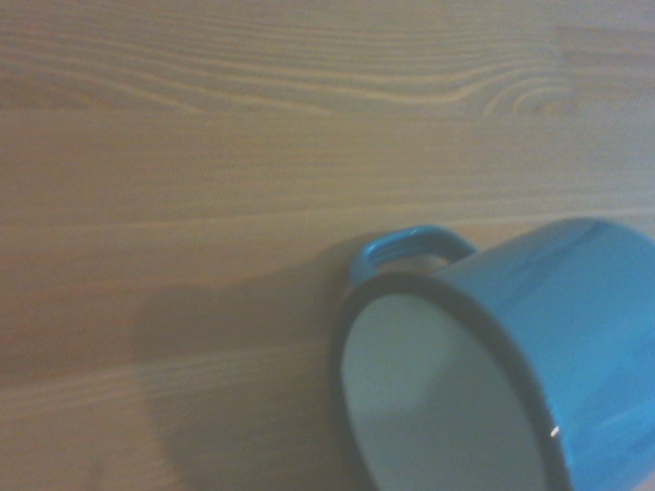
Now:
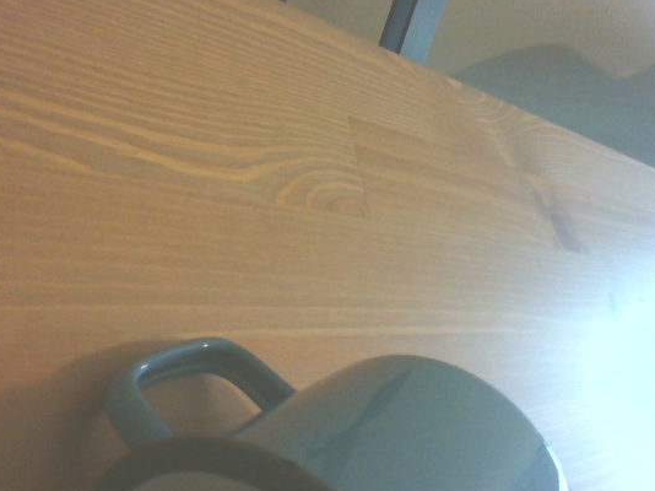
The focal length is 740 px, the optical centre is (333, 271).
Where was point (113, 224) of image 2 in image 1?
[352, 149]
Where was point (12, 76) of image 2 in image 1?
[277, 55]
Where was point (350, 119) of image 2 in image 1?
[556, 29]
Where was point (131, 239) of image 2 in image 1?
[365, 159]
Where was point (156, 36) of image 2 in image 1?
out of view
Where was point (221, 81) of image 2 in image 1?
[431, 23]
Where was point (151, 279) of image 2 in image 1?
[381, 186]
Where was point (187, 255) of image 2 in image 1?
[408, 167]
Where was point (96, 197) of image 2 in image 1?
[338, 132]
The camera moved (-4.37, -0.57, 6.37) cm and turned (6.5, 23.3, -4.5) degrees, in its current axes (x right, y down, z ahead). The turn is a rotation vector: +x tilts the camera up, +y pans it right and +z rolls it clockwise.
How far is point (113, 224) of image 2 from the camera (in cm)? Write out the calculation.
In image 1: (352, 149)
Lens distortion: small
With the camera's turn undone = (352, 149) rotated by (-6.5, -23.3, 4.5) degrees = (46, 219)
Parallax in x = 46 − 113 = -67 px
Pixels from centre = 46 − 333 = -287 px
Depth = (focal length × move right − pixels from centre × move ahead) ÷ parallax = (740 × (-4.37) − (-287) × 6.37) ÷ (-67) = (-3233.8 − (-1828.19)) ÷ (-67) = -1405.61 ÷ (-67) = 21.0 cm
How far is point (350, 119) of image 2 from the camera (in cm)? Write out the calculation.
In image 1: (556, 29)
Lens distortion: small
With the camera's turn undone = (556, 29) rotated by (-6.5, -23.3, 4.5) degrees = (260, 133)
Parallax in x = 260 − 350 = -90 px
Pixels from centre = 260 − 333 = -73 px
Depth = (focal length × move right − pixels from centre × move ahead) ÷ parallax = (740 × (-4.37) − (-73) × 6.37) ÷ (-90) = (-3233.8 − (-465.01)) ÷ (-90) = -2768.79 ÷ (-90) = 30.8 cm
